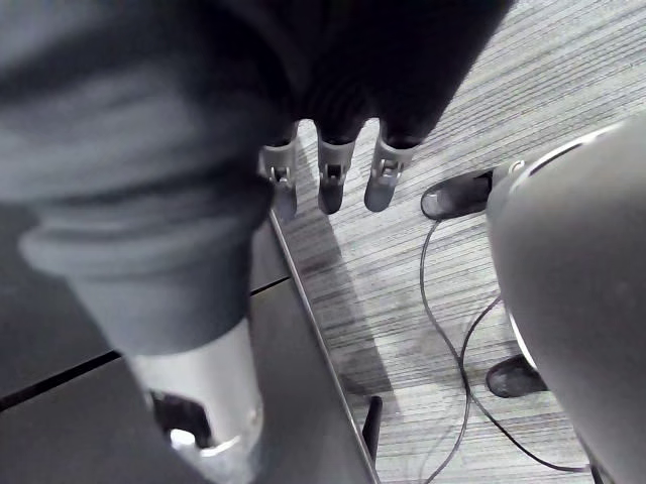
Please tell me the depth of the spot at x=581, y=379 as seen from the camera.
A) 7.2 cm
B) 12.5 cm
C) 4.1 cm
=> B
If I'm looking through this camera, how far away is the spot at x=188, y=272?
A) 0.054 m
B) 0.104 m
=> A
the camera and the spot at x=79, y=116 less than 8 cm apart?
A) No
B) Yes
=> B
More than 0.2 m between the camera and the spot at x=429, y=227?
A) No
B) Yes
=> B
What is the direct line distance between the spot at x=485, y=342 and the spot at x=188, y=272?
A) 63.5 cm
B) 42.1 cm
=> A
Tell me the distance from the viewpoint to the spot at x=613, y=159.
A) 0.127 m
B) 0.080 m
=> A
